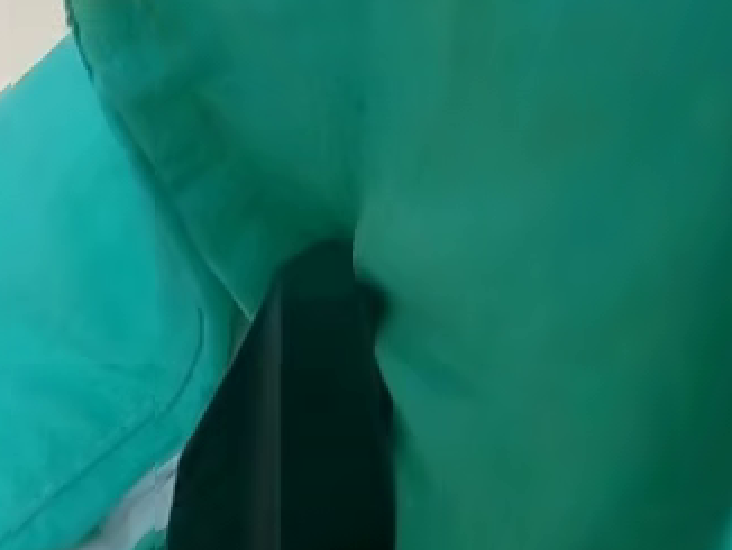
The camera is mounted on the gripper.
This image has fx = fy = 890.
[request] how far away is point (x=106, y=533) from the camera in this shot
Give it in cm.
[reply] 11.5 cm
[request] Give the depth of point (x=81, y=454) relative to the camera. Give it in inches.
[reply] 4.6 in
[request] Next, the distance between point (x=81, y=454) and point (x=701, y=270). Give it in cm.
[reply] 7.9 cm
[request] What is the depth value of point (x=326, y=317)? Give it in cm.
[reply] 6.9 cm
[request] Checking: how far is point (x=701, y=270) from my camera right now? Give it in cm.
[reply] 8.8 cm
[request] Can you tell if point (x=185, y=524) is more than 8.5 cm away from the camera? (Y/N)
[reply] N
